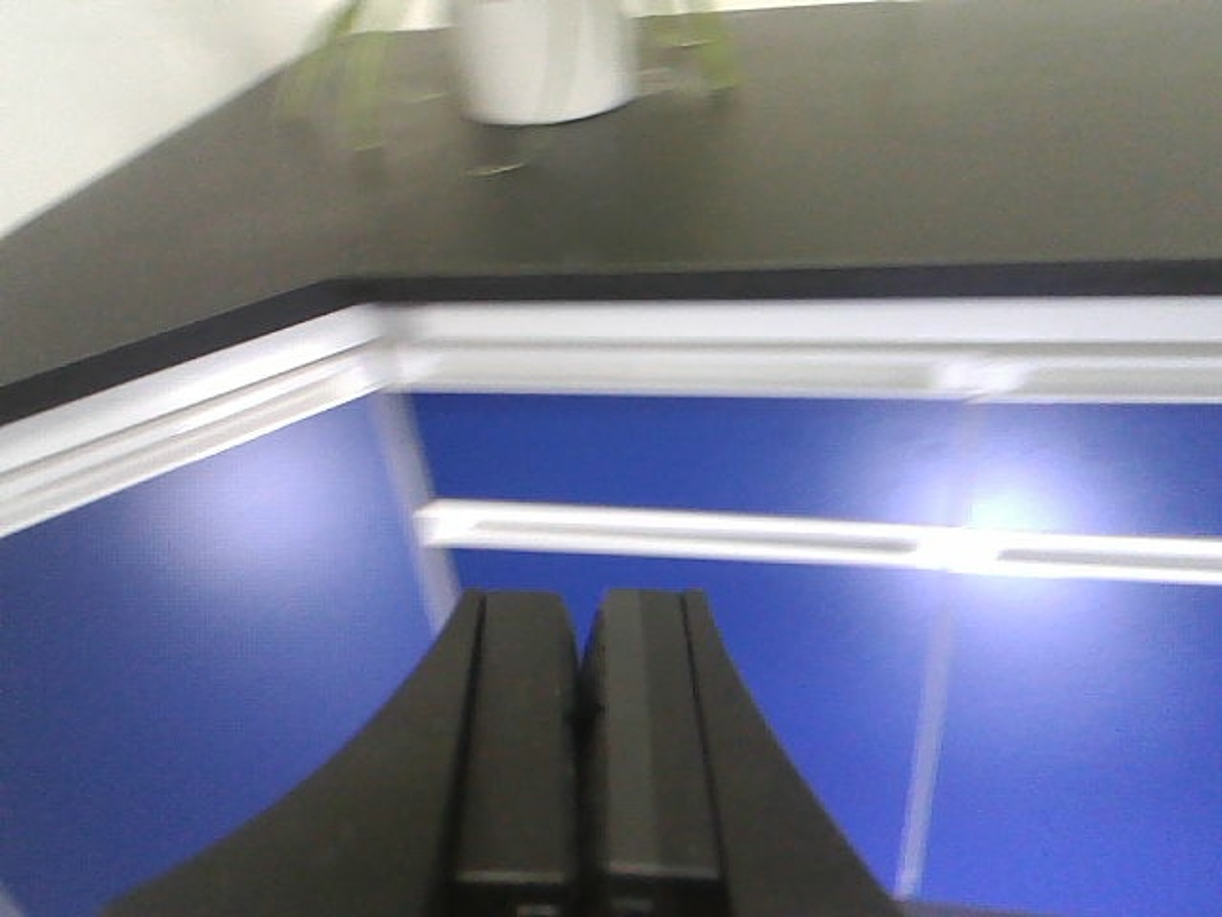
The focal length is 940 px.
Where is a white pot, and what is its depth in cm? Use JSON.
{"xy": [541, 62], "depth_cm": 72.8}
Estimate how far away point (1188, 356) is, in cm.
51.4
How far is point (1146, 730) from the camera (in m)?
0.71
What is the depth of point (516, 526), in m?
0.65
